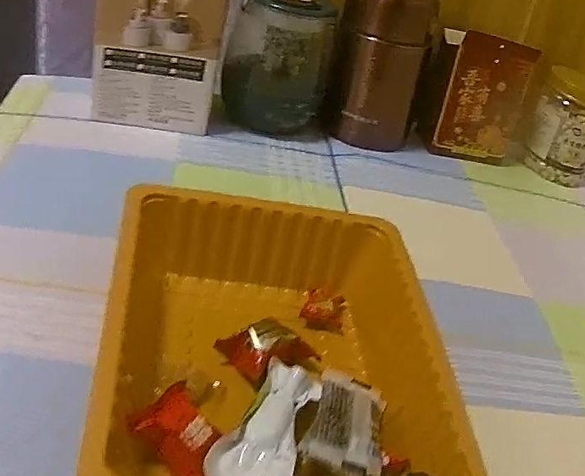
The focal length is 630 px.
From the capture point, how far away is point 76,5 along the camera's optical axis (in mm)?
1520

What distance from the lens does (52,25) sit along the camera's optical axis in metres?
1.517

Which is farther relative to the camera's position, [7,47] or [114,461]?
[7,47]

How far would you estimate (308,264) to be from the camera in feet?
1.665

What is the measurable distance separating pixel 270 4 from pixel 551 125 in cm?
39.6

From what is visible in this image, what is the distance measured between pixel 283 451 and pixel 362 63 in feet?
1.649

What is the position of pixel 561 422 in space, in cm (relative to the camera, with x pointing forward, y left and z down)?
(44.9, -21.5, 13.4)

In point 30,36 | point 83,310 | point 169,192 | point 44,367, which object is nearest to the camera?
point 44,367

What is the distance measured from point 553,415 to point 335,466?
220 millimetres

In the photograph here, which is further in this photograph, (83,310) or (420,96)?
(420,96)

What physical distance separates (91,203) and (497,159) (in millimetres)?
522

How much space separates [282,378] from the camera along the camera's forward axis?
39.6 centimetres

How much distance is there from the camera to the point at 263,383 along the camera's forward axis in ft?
1.340

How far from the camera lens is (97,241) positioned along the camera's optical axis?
508 millimetres

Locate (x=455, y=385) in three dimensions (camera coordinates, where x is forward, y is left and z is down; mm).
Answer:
(373, -102, 87)

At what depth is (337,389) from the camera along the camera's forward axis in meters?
0.390

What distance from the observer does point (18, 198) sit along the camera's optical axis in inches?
21.15

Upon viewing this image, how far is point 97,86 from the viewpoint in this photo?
662 millimetres

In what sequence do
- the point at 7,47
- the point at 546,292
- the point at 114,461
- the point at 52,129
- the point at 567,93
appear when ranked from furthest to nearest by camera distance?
1. the point at 7,47
2. the point at 567,93
3. the point at 52,129
4. the point at 546,292
5. the point at 114,461

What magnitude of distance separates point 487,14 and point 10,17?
2.251ft

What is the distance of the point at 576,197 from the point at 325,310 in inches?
19.29

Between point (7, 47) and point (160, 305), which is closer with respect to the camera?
point (160, 305)

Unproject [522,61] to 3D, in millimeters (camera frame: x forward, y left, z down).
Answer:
(723, -286, -220)
